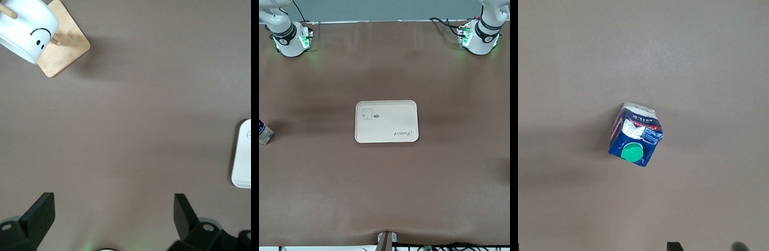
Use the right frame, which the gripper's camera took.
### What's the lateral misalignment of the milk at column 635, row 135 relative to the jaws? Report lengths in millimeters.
52mm to the right

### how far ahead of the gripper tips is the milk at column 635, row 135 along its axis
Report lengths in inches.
8.9in

